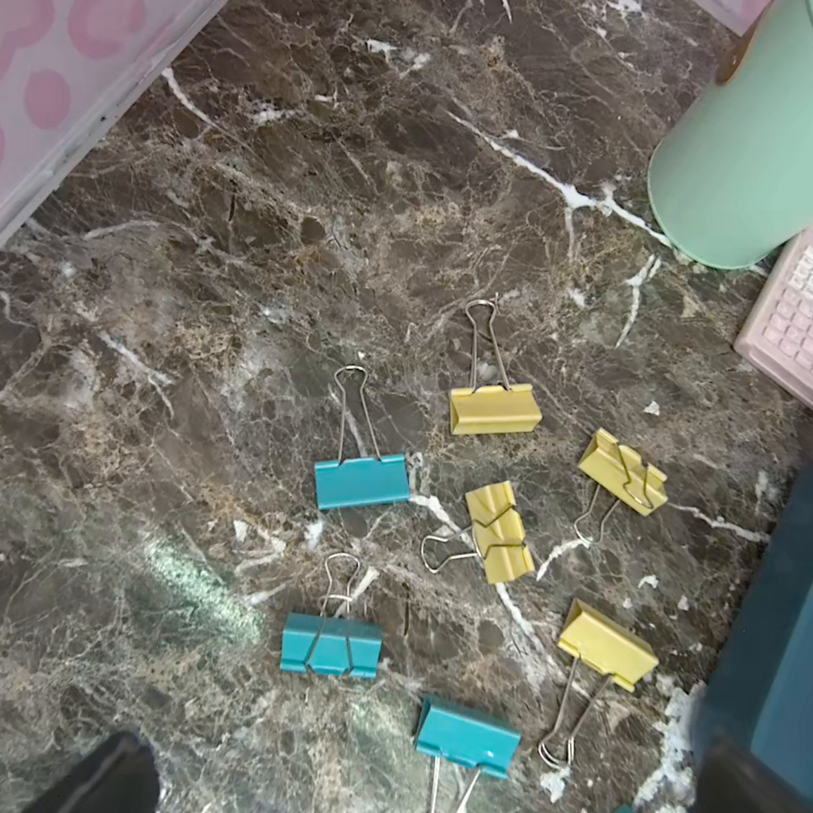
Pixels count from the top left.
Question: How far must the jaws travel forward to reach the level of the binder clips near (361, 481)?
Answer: 0.205 m

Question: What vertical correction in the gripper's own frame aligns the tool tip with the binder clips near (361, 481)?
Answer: 0.069 m down

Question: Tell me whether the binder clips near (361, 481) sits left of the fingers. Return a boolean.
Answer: true

